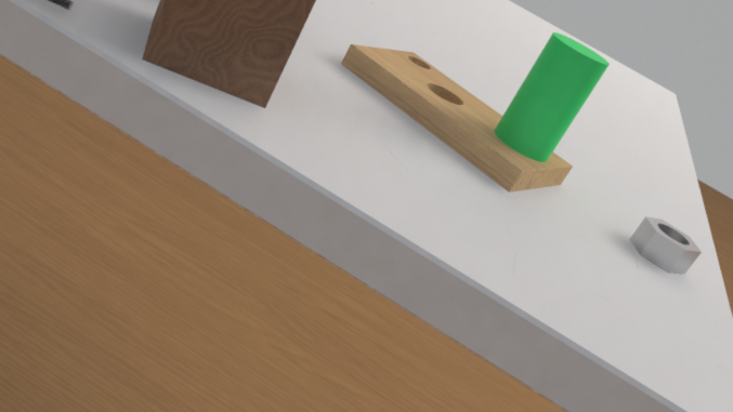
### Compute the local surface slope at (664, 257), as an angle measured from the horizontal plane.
Approx. 90°.

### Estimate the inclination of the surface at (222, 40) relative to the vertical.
Approx. 0°.

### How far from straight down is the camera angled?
Approx. 67°.

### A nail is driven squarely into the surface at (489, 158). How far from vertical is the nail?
Approx. 90°.

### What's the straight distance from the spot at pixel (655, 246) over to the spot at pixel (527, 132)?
Approx. 3.9 inches.

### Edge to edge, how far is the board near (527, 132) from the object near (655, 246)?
Approx. 2.2 inches.

